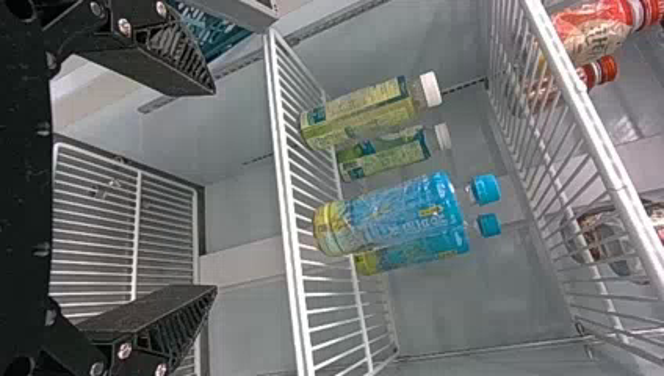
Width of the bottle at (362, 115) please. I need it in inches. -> 2.3 inches.
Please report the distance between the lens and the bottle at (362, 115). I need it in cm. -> 41.7 centimetres.
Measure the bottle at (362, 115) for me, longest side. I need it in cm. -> 17.4 centimetres.
